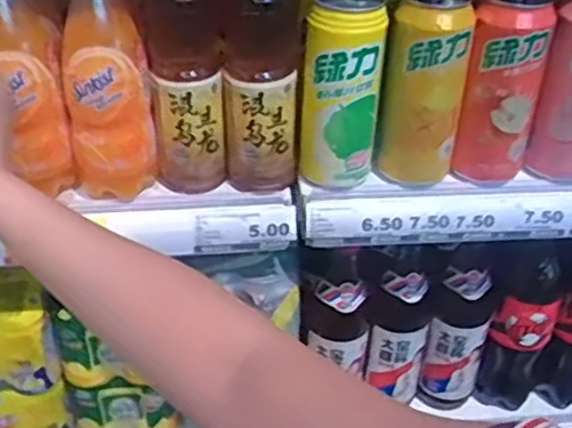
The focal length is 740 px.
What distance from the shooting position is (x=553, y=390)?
0.84 metres

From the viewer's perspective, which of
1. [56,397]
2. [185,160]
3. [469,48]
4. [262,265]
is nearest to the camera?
[469,48]

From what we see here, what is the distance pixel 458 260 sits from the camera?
0.74m

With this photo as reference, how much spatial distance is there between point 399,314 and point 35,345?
1.181ft

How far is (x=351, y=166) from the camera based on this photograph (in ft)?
2.06

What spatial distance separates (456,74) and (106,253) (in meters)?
0.30

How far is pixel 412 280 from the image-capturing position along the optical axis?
741 mm

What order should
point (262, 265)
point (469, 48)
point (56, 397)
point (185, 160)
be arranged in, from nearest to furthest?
point (469, 48), point (185, 160), point (262, 265), point (56, 397)

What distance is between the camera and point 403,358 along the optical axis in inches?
31.11

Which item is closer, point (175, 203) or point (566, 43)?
point (566, 43)

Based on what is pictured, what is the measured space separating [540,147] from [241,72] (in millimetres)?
257

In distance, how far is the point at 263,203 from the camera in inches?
25.14

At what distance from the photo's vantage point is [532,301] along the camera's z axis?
778 millimetres

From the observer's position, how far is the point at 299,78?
0.60 m

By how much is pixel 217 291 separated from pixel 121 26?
24.7cm

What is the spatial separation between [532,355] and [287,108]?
401 millimetres

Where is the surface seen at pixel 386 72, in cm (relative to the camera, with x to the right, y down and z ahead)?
(8.1, -11.4, 59.4)

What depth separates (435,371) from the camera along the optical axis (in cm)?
81.7

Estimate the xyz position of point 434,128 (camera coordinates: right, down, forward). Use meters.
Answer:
(0.121, -0.070, 0.606)

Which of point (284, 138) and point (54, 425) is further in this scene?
point (54, 425)

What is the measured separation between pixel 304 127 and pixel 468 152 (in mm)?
142

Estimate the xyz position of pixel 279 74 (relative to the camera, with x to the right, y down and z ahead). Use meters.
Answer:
(-0.006, -0.112, 0.591)

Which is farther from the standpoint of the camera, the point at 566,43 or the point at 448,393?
the point at 448,393
